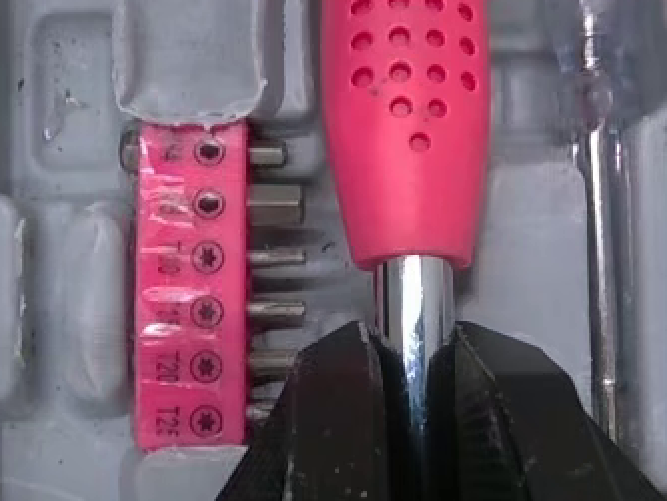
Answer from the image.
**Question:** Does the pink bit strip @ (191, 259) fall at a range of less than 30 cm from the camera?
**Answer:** yes

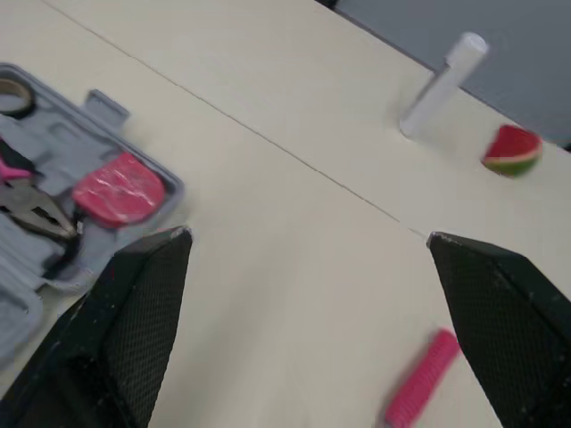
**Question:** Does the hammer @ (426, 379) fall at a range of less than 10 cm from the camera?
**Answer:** no

